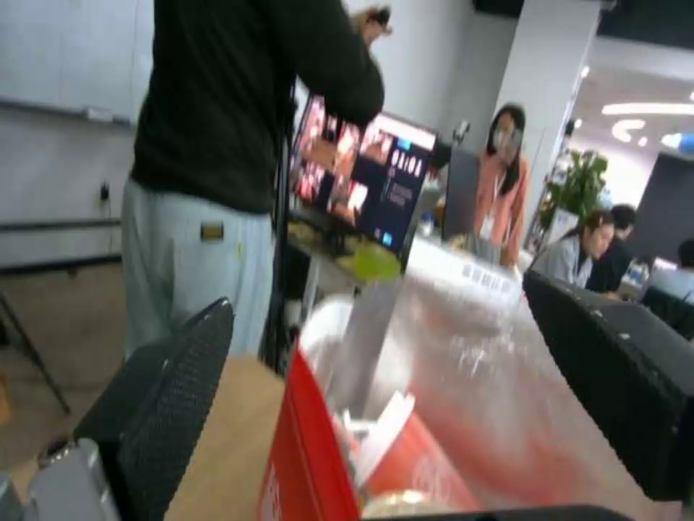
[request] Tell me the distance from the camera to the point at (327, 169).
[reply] Around 132 cm.
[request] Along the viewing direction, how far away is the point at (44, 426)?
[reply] Somewhere near 133 cm.
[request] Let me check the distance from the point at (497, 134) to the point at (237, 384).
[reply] Looks like 193 cm.
